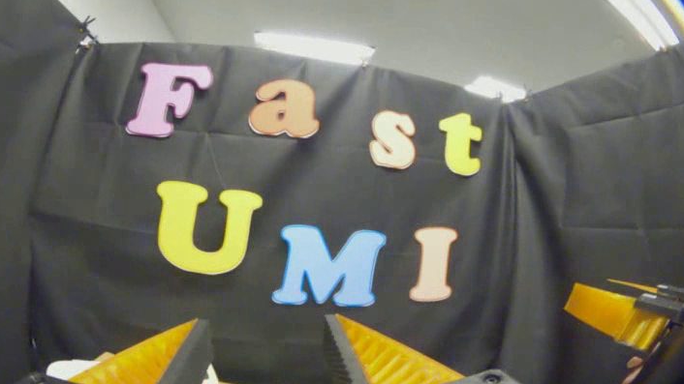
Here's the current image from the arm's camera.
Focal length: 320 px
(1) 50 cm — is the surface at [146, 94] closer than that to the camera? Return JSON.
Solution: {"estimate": false}
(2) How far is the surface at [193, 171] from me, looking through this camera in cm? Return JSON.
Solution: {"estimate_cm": 93.8}
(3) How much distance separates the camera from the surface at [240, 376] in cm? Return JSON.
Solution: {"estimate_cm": 87.1}
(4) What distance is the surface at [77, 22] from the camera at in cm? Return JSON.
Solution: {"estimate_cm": 77.0}
